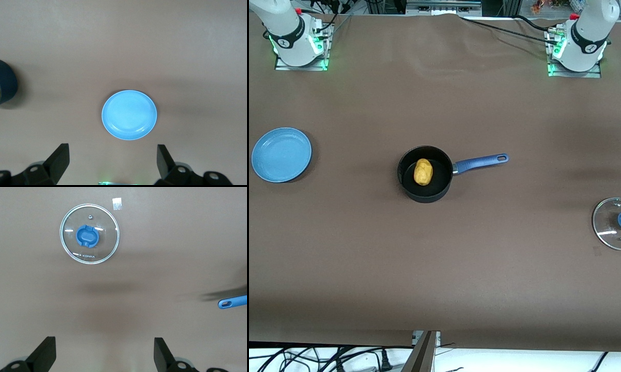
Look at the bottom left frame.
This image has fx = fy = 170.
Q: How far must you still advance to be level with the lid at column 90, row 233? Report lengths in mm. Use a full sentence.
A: The fingertips would come level with the lid at column 90, row 233 after a forward move of 297 millimeters.
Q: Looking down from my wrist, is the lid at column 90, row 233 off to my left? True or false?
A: True
